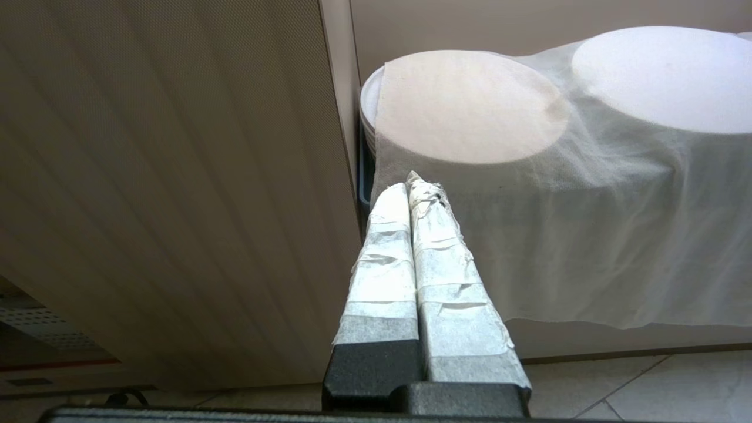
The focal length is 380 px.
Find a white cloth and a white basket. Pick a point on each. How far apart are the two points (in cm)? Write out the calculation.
White cloth: at (604, 219), depth ~ 40.1 cm
White basket: at (37, 322), depth ~ 61.3 cm
Offset in the image plane ~ 82.6 cm
Depth offset = 61.3 - 40.1 = 21.2 cm
Total distance = sqrt(offset in the image plane**2 + depth offset**2) = sqrt(82.6**2 + 21.2**2) = 85.3 cm
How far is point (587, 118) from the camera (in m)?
0.417
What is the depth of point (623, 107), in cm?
41.0
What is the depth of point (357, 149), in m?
0.386
